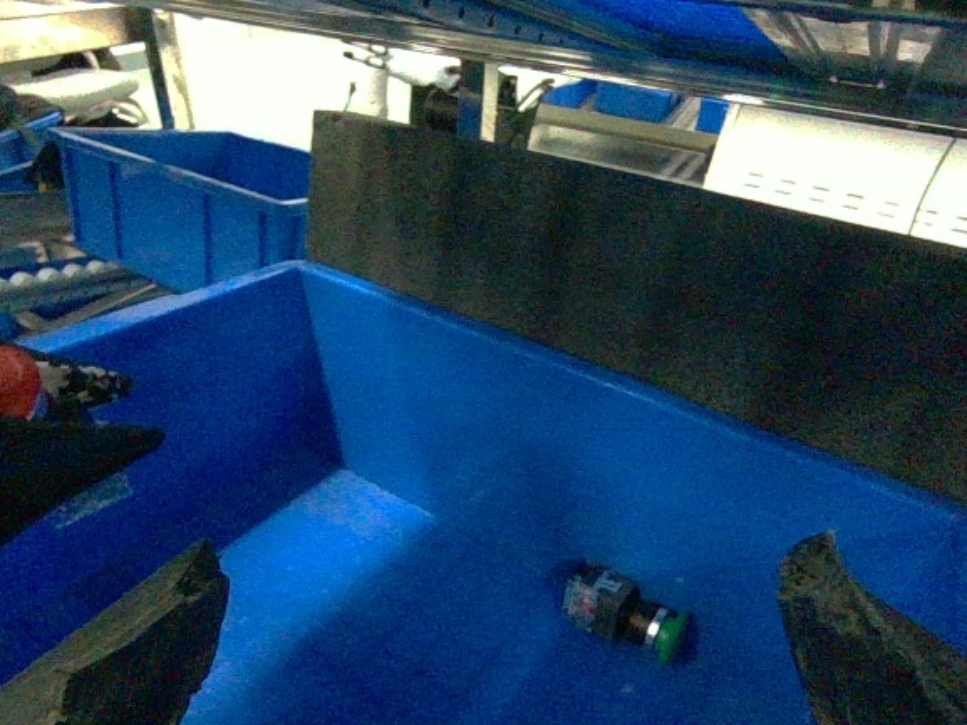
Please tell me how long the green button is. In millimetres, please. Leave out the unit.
79

